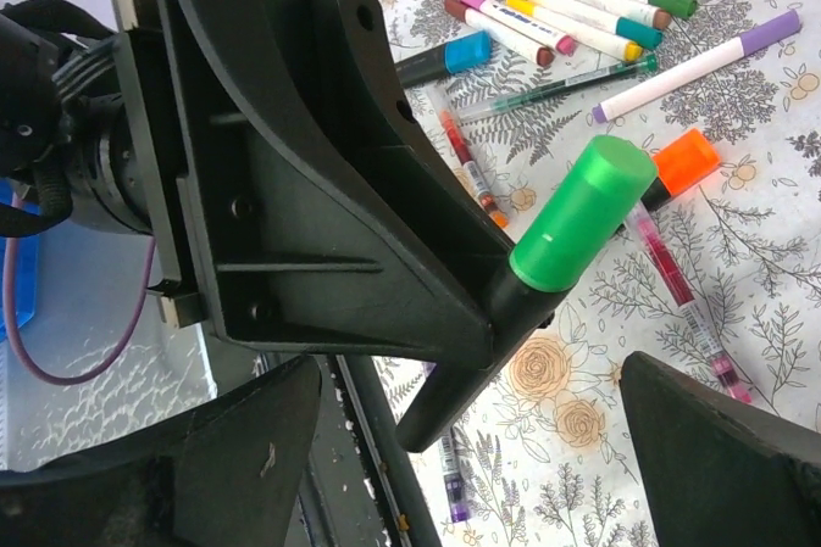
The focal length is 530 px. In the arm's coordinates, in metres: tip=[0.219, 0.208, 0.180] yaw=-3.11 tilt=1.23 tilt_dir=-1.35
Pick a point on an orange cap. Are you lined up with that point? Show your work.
Orange cap: at (689, 158)
Where the gripper would land if lowered vertically: (470, 363)
Gap right in the picture ≈ 0.055 m
Gap up in the picture ≈ 0.138 m
Picture right, in the arm's axes = (cos(yaw), sin(yaw)) = (cos(-3.11), sin(-3.11)) = (-1.000, -0.032)
Picture up, in the arm's axes = (-sin(yaw), cos(yaw)) = (0.032, -1.000)
Move = gap right × picture right + gap up × picture up = 0.055 × (-1.000, -0.032) + 0.138 × (0.032, -1.000) = (-0.051, -0.140) m
New position = tip + move = (0.219, 0.208) + (-0.051, -0.140) = (0.168, 0.068) m
Distance to move = √((-0.051)² + (-0.140)²) = 0.149 m
Lined up (within 0.02 m)? 0.149 ≥ 0.02, so no
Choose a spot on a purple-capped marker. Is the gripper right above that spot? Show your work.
Purple-capped marker: at (782, 27)
Where the gripper would land if lowered vertically: (470, 363)
Gap right in the picture ≈ 0.115 m
Gap up in the picture ≈ 0.211 m
Picture right, in the arm's axes = (cos(yaw), sin(yaw)) = (cos(-3.11), sin(-3.11)) = (-1.000, -0.032)
Picture up, in the arm's axes = (-sin(yaw), cos(yaw)) = (0.032, -1.000)
Move = gap right × picture right + gap up × picture up = 0.115 × (-1.000, -0.032) + 0.211 × (0.032, -1.000) = (-0.108, -0.215) m
New position = tip + move = (0.219, 0.208) + (-0.108, -0.215) = (0.111, -0.007) m
Distance to move = √((-0.108)² + (-0.215)²) = 0.241 m
Lined up (within 0.02 m)? 0.241 ≥ 0.02, so no
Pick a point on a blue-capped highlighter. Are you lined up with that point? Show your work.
Blue-capped highlighter: at (462, 54)
Where the gripper would land if lowered vertically: (470, 363)
Gap right in the picture ≈ -0.090 m
Gap up in the picture ≈ 0.273 m
Picture right, in the arm's axes = (cos(yaw), sin(yaw)) = (cos(-3.11), sin(-3.11)) = (-1.000, -0.032)
Picture up, in the arm's axes = (-sin(yaw), cos(yaw)) = (0.032, -1.000)
Move = gap right × picture right + gap up × picture up = -0.090 × (-1.000, -0.032) + 0.273 × (0.032, -1.000) = (0.099, -0.270) m
New position = tip + move = (0.219, 0.208) + (0.099, -0.270) = (0.318, -0.062) m
Distance to move = √(0.099² + (-0.270)²) = 0.288 m
Lined up (within 0.02 m)? 0.288 ≥ 0.02, so no
